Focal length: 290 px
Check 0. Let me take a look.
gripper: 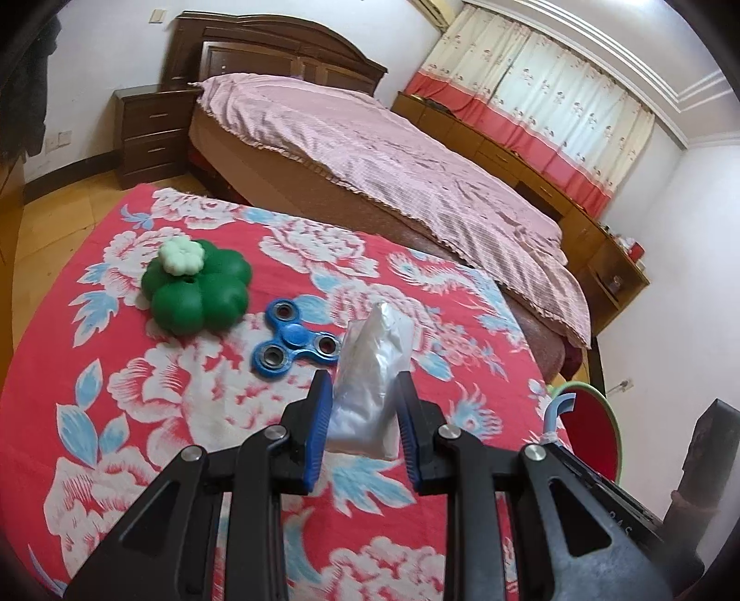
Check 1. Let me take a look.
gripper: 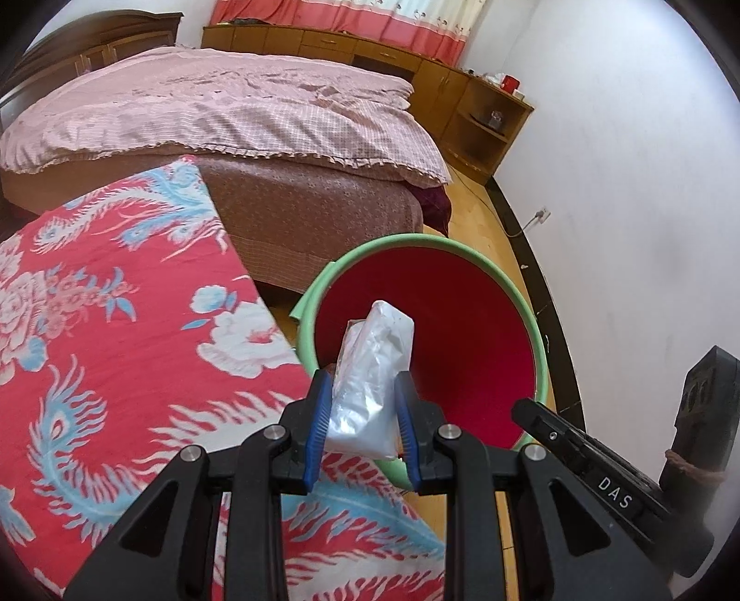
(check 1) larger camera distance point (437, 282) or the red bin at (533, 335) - Point (437, 282).
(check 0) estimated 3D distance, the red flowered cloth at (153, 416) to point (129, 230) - 0.204 meters.
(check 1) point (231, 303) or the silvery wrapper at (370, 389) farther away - Point (231, 303).
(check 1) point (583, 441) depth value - 0.100 meters.
